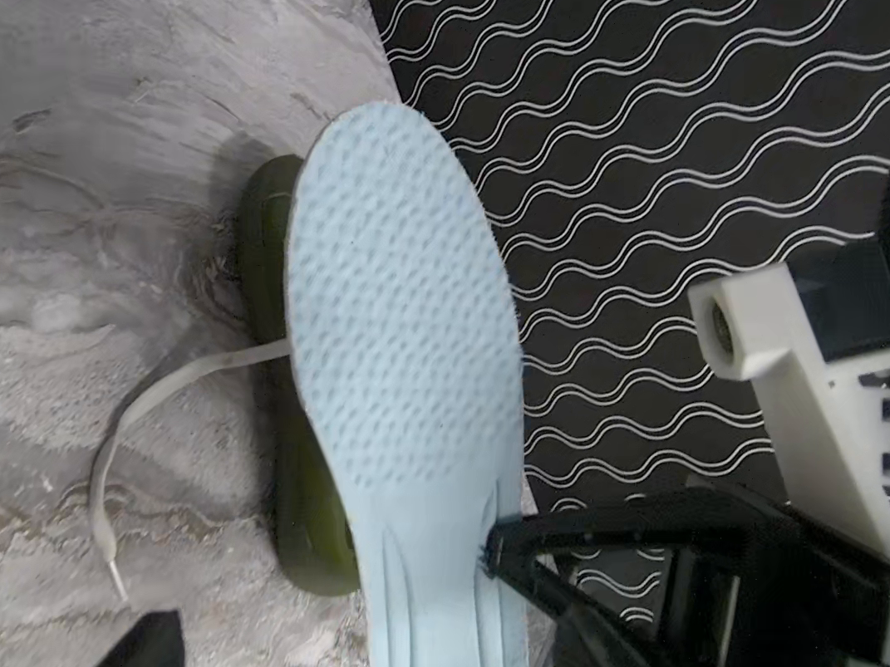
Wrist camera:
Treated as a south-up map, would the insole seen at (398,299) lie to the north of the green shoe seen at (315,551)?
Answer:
no
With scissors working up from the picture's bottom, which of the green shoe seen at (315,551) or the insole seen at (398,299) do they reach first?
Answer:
the green shoe
